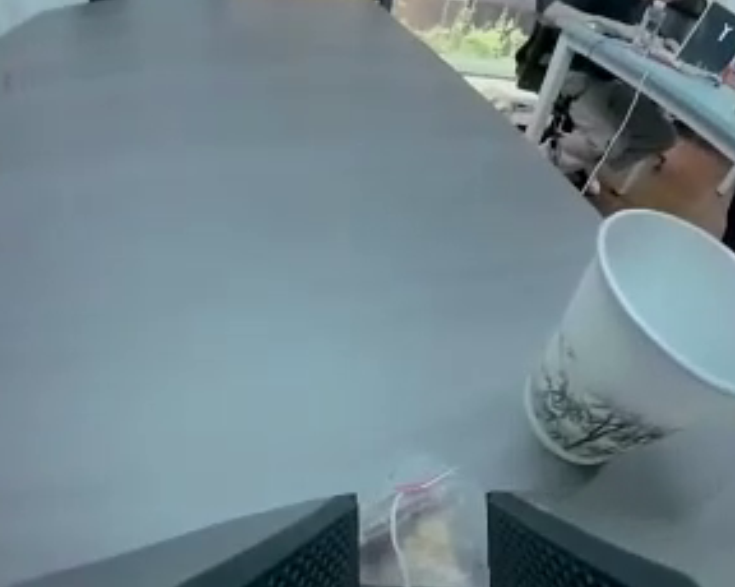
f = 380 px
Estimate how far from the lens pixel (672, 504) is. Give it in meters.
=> Its depth is about 0.123 meters.
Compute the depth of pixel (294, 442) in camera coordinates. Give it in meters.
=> Depth: 0.138 meters.
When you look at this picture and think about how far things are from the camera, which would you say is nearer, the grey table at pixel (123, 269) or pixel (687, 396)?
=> Pixel (687, 396) is closest.
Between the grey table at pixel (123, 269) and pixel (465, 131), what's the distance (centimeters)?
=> Close to 28.3 centimeters.
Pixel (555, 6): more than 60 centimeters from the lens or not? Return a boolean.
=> True
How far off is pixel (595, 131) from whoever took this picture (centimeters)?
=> Somewhere near 128.3 centimeters.
